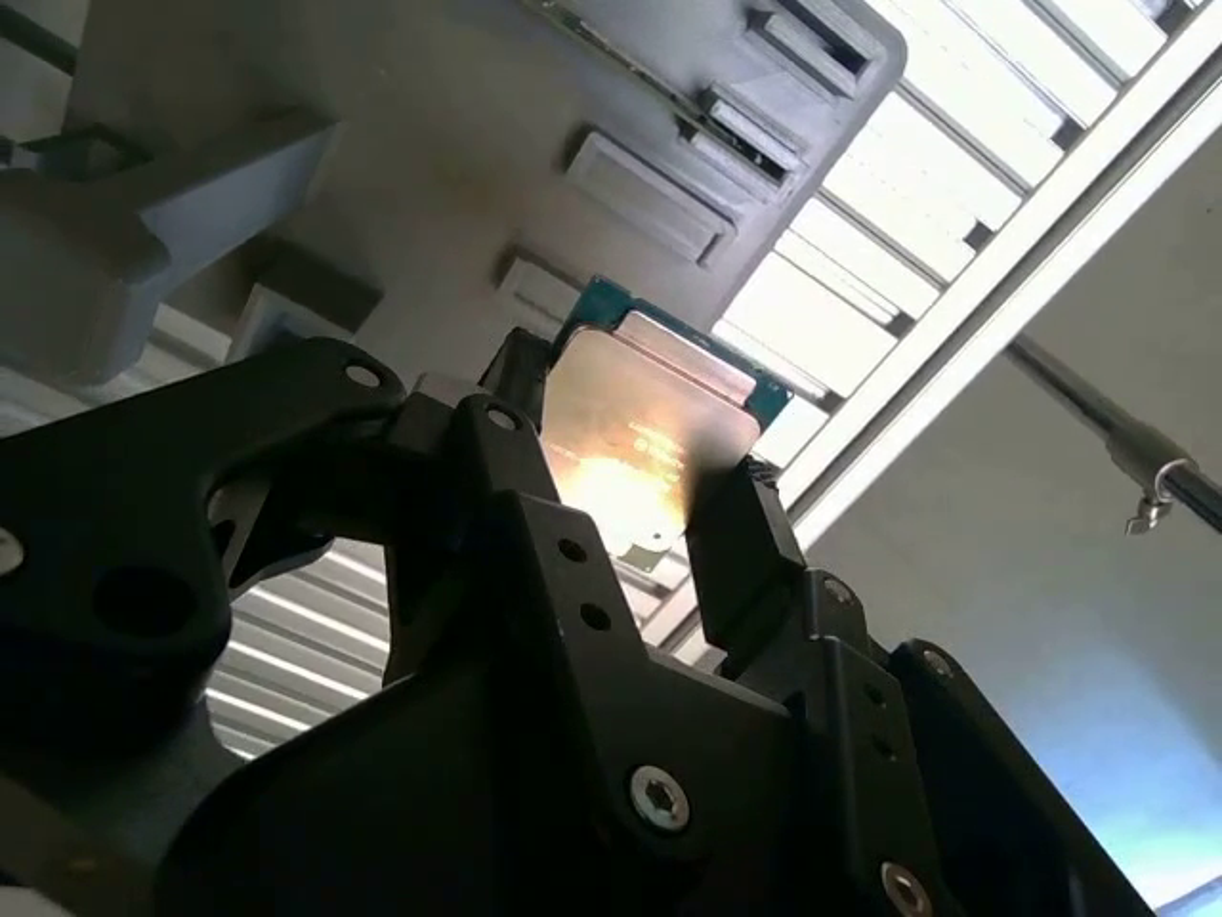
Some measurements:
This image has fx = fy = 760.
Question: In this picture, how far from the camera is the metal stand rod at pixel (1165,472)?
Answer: 16.5 inches.

